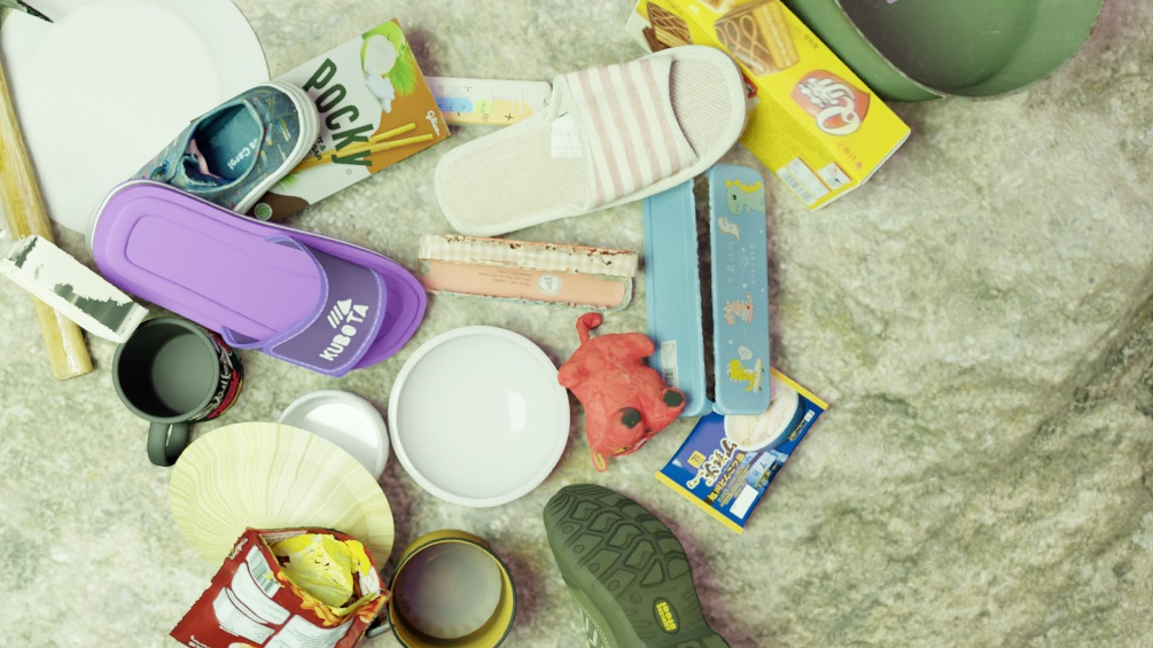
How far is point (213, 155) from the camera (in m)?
0.784
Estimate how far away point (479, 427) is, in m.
0.863
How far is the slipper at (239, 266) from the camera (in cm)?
79.9
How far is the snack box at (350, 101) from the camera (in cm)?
86.8
